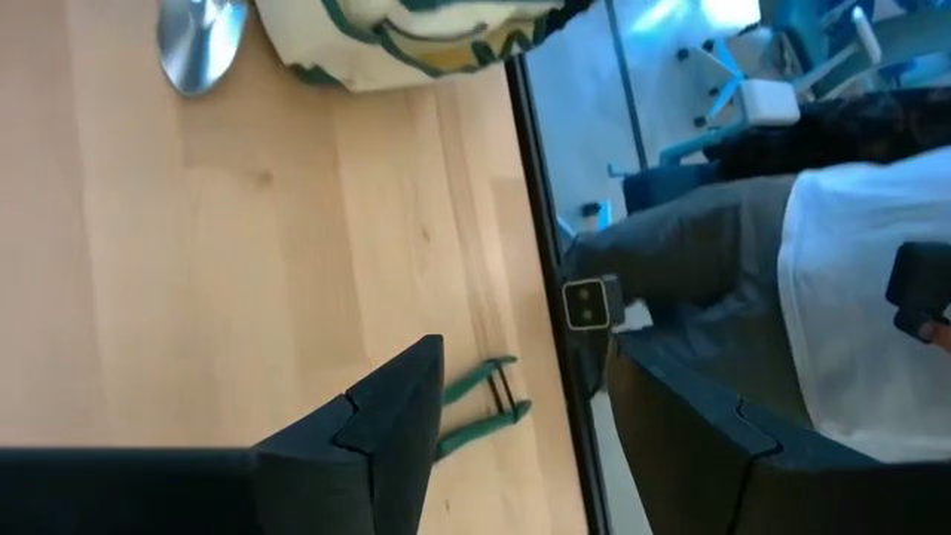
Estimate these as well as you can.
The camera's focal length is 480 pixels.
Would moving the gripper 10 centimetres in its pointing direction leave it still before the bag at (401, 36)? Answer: yep
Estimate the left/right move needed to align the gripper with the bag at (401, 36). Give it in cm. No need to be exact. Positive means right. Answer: -5
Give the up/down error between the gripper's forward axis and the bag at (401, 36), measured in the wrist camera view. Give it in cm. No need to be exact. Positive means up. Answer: 9
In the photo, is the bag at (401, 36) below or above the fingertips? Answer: above
